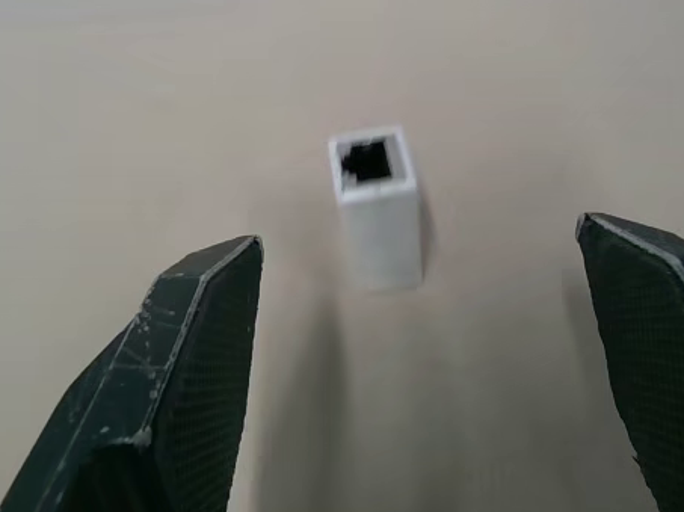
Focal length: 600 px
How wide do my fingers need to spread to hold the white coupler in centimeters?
1.5 centimeters.
